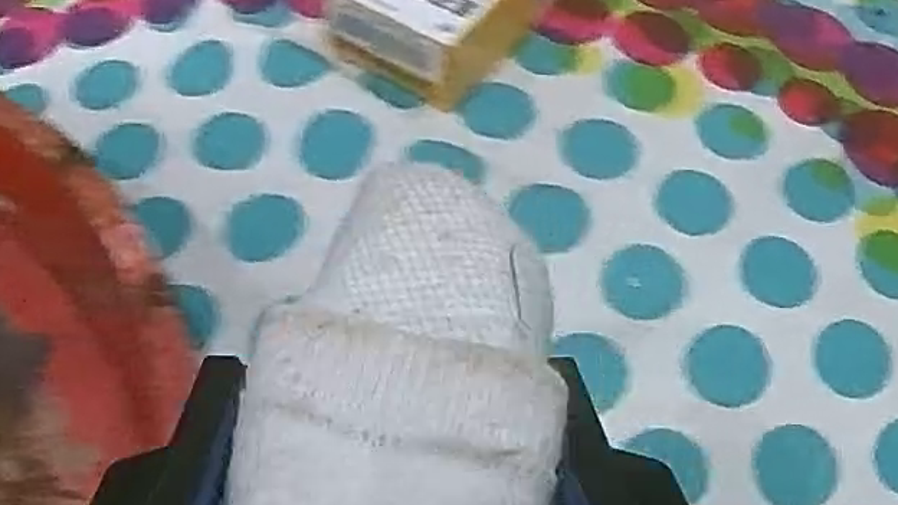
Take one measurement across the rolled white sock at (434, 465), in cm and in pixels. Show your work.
Physical span ≈ 3.6 cm
Edges: (232, 444), (557, 479)
Apparent span = sqrt((557 - 232)^2 + (479 - 444)^2) = 327 px
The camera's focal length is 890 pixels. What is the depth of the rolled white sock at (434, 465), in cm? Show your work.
Depth = focal length * physical span / apparent span = 890 * 3.6 / 327 = 9.8 cm
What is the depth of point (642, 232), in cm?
25.3
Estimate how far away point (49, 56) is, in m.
0.316
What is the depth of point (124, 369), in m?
0.230
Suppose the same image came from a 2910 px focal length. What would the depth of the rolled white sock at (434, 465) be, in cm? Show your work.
Depth = focal length * physical span / apparent span = 2910 * 3.6 / 327 = 32.0 cm
